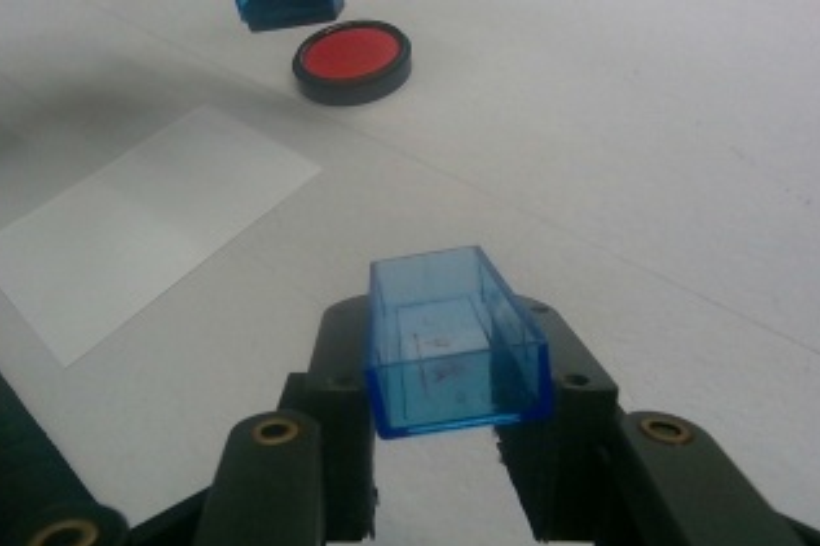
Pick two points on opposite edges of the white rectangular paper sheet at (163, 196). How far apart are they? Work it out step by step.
True size ≈ 14.6 cm
Endpoints: (19, 308), (250, 129)
Size in pixels = √((250 - 19)² + (308 - 129)²) = 292 px
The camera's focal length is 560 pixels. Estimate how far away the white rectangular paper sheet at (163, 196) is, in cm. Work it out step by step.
Distance from the camera = focal length · true size / size in pixels = 560 · 14.6 / 292 = 28.0 cm
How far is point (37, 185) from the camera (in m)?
0.31
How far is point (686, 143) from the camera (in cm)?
25.9
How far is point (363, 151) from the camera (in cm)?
28.7
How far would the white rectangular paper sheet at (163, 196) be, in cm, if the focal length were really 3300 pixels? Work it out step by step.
Distance from the camera = focal length · true size / size in pixels = 3300 · 14.6 / 292 = 165.0 cm
